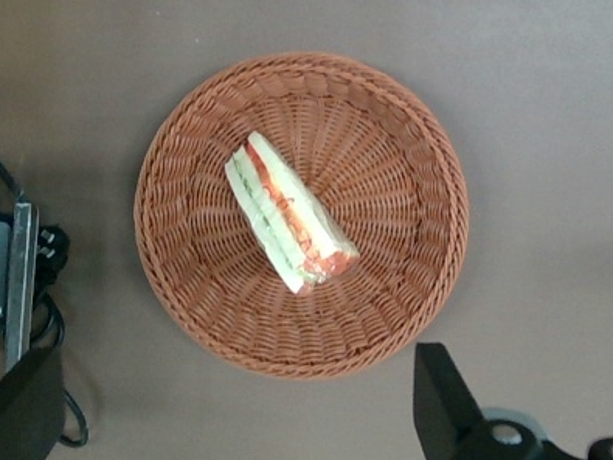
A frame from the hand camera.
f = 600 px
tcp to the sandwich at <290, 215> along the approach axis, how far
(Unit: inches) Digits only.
12.3
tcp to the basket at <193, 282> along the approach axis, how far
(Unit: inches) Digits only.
15.1
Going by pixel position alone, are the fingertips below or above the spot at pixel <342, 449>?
above
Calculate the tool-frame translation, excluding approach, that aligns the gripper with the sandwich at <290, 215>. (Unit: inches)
left 0.4, then down 2.1
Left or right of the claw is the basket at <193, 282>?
left
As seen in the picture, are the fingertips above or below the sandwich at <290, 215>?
below
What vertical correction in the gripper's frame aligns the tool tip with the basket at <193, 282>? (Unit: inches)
down 5.4
